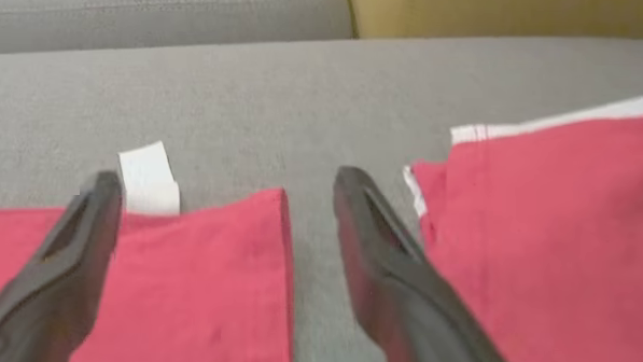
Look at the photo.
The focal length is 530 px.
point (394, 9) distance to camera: 54.8 cm.
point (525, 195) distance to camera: 23.5 cm.
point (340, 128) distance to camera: 32.0 cm.
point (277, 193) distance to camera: 23.9 cm.
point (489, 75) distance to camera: 39.2 cm.
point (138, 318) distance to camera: 21.1 cm.
